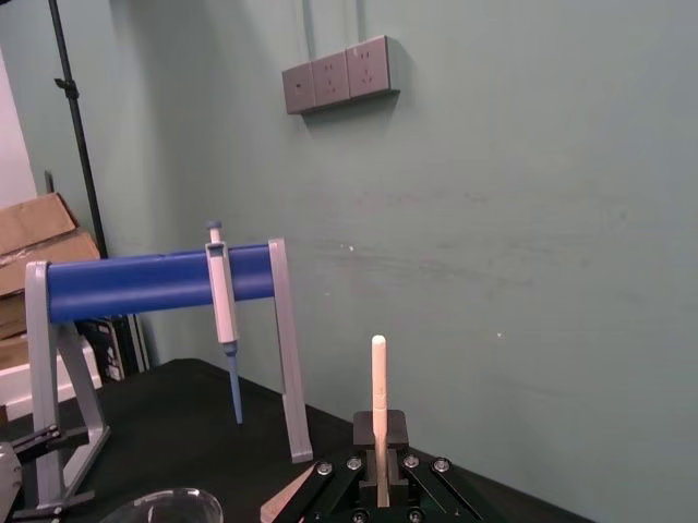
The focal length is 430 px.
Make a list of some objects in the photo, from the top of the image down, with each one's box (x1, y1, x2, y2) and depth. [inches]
wall power socket: [282, 36, 399, 114], 29.6 in
cardboard box: [0, 193, 77, 254], 62.1 in
cardboard box: [0, 231, 99, 296], 64.2 in
cardboard box: [0, 292, 26, 340], 59.5 in
cardboard box: [0, 335, 28, 370], 58.3 in

